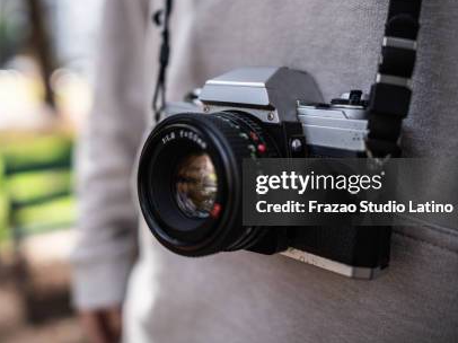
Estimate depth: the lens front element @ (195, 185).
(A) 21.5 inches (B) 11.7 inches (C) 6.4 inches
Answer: (B) 11.7 inches
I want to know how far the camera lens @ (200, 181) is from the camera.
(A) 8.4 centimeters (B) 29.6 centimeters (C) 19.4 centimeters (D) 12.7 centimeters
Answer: (B) 29.6 centimeters
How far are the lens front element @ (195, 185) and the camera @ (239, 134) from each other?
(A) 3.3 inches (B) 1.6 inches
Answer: (B) 1.6 inches
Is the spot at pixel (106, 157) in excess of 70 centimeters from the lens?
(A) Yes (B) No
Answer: (B) No
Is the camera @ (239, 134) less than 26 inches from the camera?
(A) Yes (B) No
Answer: (A) Yes
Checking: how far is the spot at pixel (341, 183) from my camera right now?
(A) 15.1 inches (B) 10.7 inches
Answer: (B) 10.7 inches
